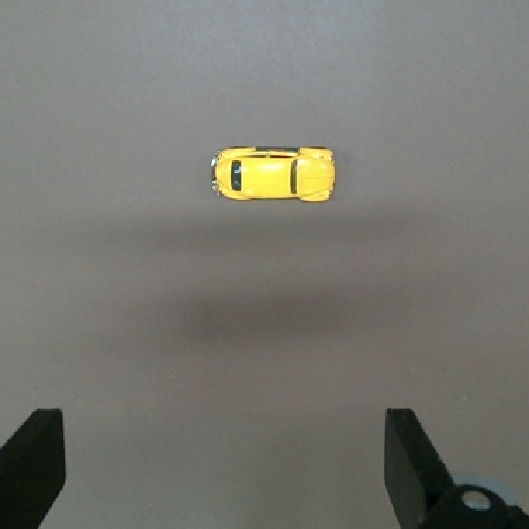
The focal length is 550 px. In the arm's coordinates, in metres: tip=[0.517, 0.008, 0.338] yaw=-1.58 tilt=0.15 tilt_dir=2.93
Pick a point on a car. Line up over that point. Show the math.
Car: at (248, 173)
Going straight down, the gripper lands at: (259, 200)
Gap right in the image ≈ -0.009 m
Gap up in the image ≈ 0.026 m
Image right, in the arm's axes = (cos(yaw), sin(yaw)) = (cos(-1.58), sin(-1.58)) = (-0.009, -1.000)
Image up, in the arm's axes = (-sin(yaw), cos(yaw)) = (1.000, -0.009)
Move = gap right * image right + gap up * image up = -0.009 * (-0.009, -1.000) + 0.026 * (1.000, -0.009) = (0.026, 0.009) m
New position = tip + move = (0.517, 0.008) + (0.026, 0.009) = (0.543, 0.017) m
Distance to move = sqrt(0.026^2 + 0.009^2) = 0.028 m
Lined up before the move (within 0.02 m)? 0.028 >= 0.02, so no
